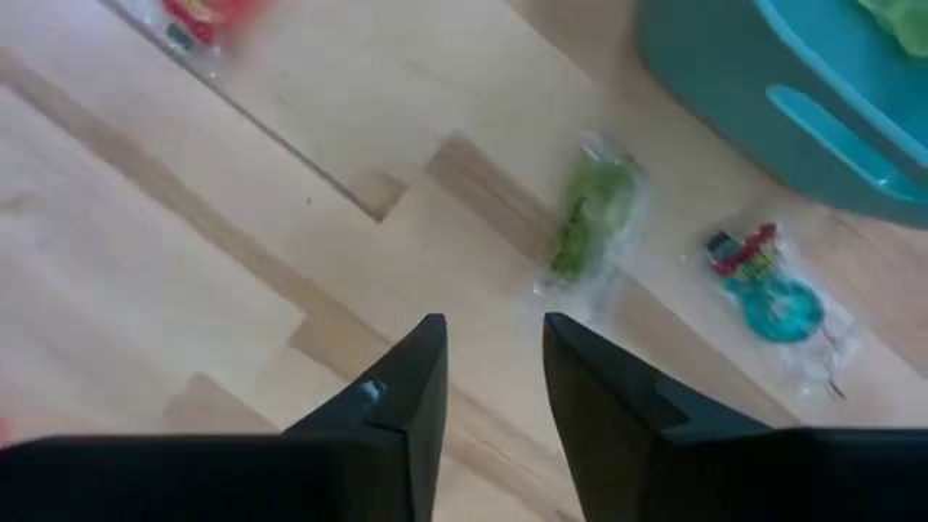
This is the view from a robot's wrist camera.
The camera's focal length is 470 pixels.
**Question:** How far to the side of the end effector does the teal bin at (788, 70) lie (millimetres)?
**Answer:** 59 mm right

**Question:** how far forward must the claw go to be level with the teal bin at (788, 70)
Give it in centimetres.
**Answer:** 1.2 cm

